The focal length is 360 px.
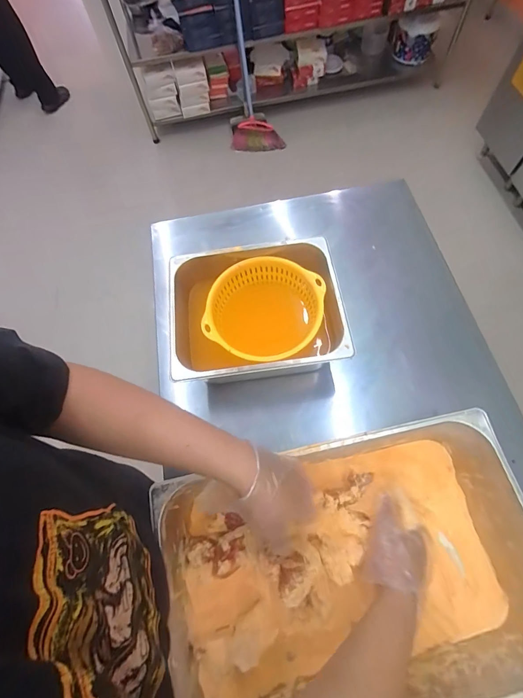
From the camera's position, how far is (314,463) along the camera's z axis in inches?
26.36

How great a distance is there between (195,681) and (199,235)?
0.841 metres

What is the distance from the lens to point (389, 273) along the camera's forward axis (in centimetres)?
83.0

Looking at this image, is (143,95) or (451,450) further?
(143,95)

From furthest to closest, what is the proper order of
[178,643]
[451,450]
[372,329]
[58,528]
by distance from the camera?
[372,329]
[451,450]
[178,643]
[58,528]

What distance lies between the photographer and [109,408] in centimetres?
42.2

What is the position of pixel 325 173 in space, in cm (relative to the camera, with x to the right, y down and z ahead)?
(43.3, -119.4, 230.2)

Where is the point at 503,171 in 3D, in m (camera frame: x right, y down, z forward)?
(1.348, -0.995, 1.903)

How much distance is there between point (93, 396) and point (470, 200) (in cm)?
245.7

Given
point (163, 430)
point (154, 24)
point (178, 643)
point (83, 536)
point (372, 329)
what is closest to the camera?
point (83, 536)

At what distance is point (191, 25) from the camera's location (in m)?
1.711

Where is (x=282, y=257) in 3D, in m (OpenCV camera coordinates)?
(0.043, -0.193, 0.718)

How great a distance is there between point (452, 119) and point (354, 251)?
180.0cm

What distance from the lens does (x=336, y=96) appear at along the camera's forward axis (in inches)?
84.91

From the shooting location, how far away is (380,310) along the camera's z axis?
806mm

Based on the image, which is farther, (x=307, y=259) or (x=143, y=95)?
(x=143, y=95)

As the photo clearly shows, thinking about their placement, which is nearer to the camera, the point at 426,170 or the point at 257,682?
the point at 257,682

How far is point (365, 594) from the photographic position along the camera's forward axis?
1.780 ft

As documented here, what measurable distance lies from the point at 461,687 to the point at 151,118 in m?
2.691

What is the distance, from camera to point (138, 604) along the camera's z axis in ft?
1.185

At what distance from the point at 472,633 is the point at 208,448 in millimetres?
517

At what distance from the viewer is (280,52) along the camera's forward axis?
202.7 cm

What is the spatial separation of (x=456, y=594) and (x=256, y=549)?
1.094ft
